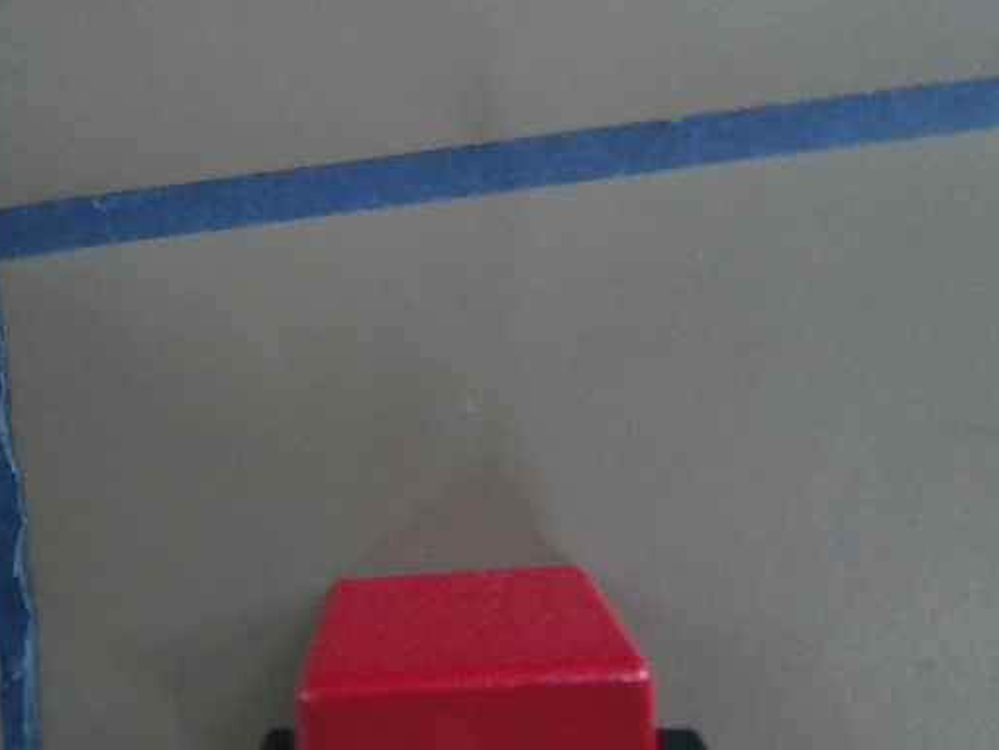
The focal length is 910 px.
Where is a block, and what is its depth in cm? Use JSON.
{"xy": [479, 660], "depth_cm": 13.3}
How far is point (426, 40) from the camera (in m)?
0.179
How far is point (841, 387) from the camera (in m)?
0.179
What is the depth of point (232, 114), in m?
0.179
